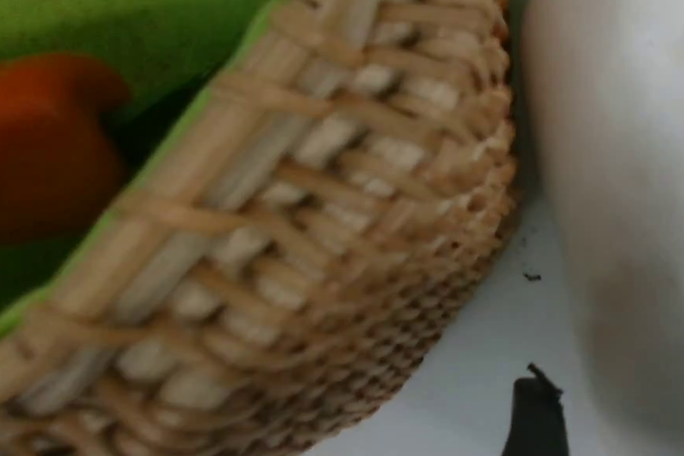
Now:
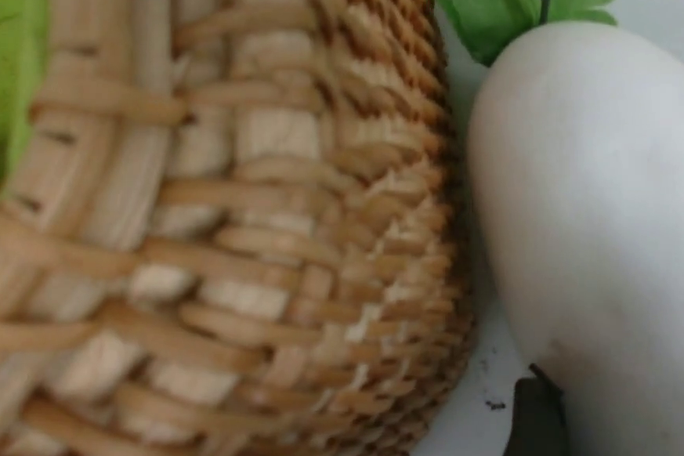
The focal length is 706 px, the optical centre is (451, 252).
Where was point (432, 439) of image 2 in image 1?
[475, 307]
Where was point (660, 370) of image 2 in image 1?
out of view
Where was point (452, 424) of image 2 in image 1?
[493, 293]
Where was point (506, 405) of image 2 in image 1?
[541, 277]
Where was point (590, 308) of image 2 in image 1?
[633, 173]
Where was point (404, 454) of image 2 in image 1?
[453, 314]
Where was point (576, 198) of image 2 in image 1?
[626, 78]
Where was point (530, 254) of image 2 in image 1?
[582, 128]
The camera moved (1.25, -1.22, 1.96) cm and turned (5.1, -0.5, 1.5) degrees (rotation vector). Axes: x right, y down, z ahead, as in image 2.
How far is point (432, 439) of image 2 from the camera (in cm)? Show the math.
Match in image 1: (475, 307)
Lens distortion: small
Corrected for the turn = (475, 307) rotated by (-5.1, 0.5, -1.5) degrees = (484, 370)
Parallax in y = 370 - 439 = -69 px
Pixels from centre = 370 - 252 = 118 px
Depth = (focal length * move down - pixels from centre * move ahead) / parallax = (706 * (-1.22) - 118 * 1.96) / (-69) = (-861.32 - 231.28) / (-69) = -1092.6 / (-69) = 15.8 cm
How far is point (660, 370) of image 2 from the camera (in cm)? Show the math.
Match in image 1: out of view, so can't triangulate
Estimated depth ≈ 10.4 cm
